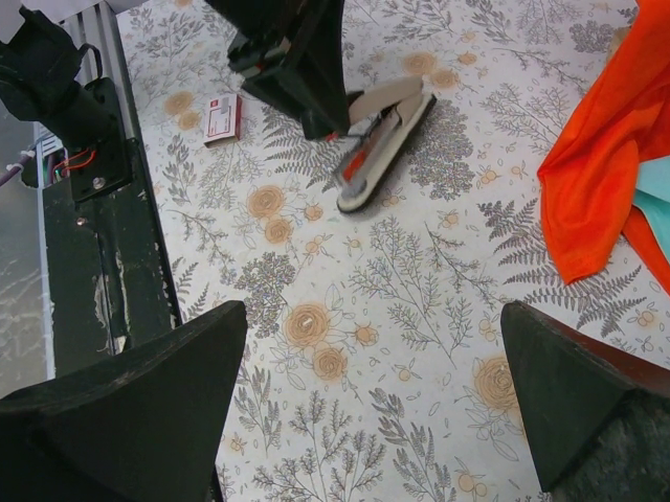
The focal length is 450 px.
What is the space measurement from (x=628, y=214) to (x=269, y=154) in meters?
0.36

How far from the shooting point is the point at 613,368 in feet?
0.27

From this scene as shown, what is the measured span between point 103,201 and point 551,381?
21.40 inches

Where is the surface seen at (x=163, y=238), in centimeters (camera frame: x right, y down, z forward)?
(-17.8, -1.2, 49.2)

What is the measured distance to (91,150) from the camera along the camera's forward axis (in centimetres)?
56.8

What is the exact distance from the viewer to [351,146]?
0.48 m

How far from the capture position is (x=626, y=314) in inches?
13.16

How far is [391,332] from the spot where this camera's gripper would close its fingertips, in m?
0.24

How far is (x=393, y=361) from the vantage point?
14.47 inches

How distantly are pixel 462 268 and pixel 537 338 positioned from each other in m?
0.28

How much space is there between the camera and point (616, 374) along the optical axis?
0.261 ft

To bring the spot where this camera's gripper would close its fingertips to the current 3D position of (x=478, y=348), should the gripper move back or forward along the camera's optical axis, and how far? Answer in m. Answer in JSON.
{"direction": "forward", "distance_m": 0.205}

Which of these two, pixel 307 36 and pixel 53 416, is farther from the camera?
pixel 307 36

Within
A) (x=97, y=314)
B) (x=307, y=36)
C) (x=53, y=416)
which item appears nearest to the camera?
(x=53, y=416)

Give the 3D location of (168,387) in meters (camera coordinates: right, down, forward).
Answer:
(-0.035, 0.029, 0.098)

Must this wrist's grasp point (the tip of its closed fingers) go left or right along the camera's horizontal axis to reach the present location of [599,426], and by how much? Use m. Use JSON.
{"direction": "right", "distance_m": 0.037}

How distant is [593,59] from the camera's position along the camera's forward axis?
18.03 inches

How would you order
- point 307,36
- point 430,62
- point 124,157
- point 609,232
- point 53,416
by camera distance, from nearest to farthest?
1. point 53,416
2. point 307,36
3. point 609,232
4. point 430,62
5. point 124,157

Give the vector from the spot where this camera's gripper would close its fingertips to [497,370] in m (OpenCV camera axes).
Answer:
(0.114, 0.074, 0.193)

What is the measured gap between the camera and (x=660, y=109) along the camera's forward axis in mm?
350

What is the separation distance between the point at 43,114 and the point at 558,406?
1.888 ft

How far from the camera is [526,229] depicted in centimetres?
39.0

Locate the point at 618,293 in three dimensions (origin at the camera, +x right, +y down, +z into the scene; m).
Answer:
(0.228, 0.034, 0.343)

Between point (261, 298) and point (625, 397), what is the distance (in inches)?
14.74

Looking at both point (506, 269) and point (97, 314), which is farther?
point (97, 314)

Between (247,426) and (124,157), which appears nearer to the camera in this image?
(247,426)

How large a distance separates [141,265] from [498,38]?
0.46 m
